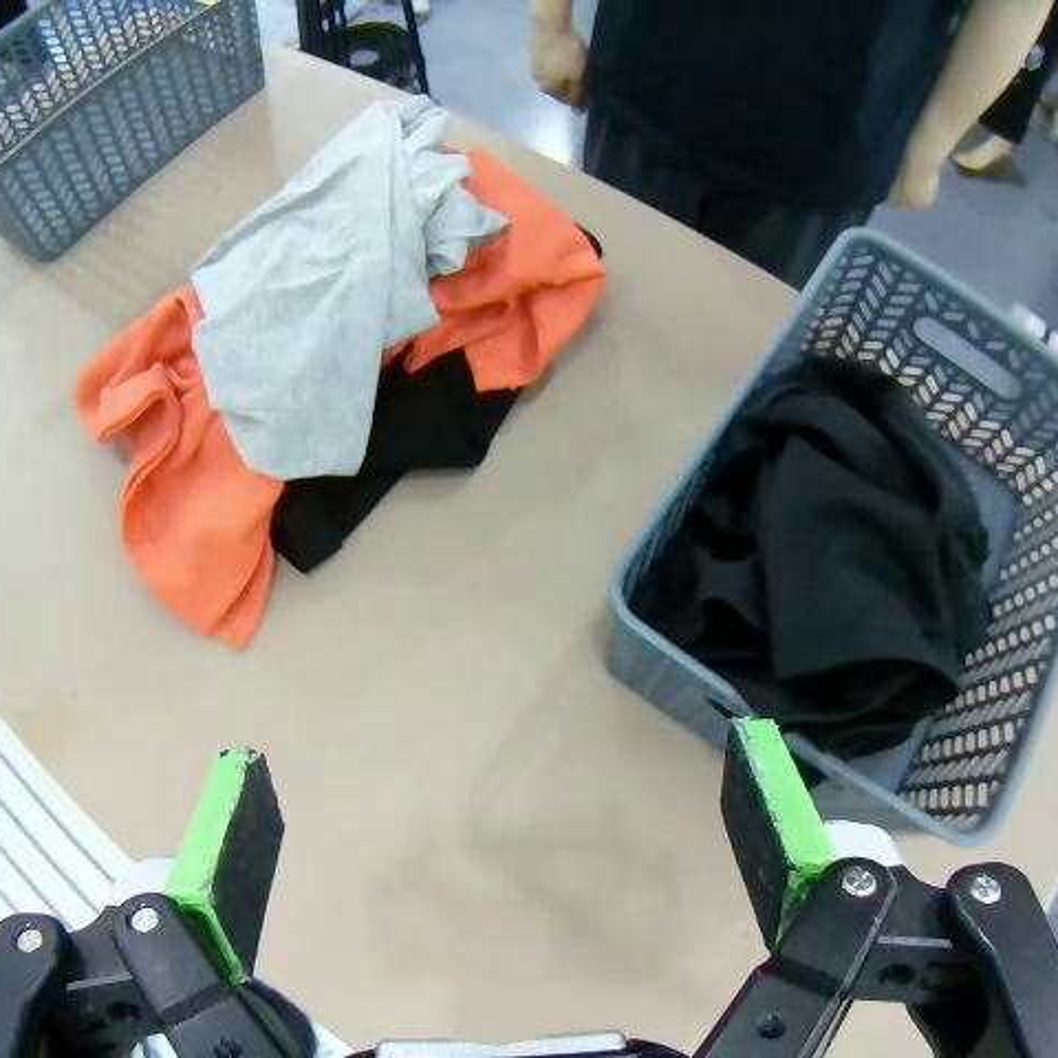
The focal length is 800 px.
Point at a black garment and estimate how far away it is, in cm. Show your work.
Pixel: (435, 424)
Edge pixels: (300, 570), (471, 371)
Size in the image = sqrt((471 - 300)^2 + (570 - 371)^2) = 262 px
Physical size ≈ 16.2 cm
Distance from the camera = focal length * physical size / size in the image = 800 * 16.2 / 262 = 49.5 cm
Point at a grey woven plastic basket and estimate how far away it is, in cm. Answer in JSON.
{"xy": [1032, 430], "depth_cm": 46.9}
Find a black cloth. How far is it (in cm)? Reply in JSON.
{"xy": [792, 100], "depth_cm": 59.4}
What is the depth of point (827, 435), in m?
0.359
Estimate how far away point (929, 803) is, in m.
0.397
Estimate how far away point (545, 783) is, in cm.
44.1
